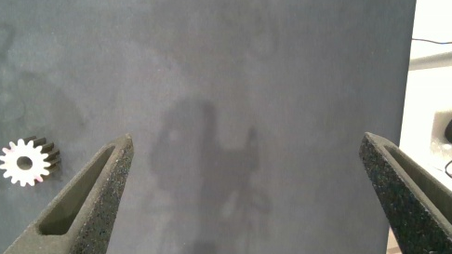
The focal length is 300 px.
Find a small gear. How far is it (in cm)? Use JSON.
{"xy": [30, 157], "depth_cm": 31.0}
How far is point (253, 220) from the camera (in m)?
0.389
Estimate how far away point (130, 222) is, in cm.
36.9
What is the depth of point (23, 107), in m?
0.328
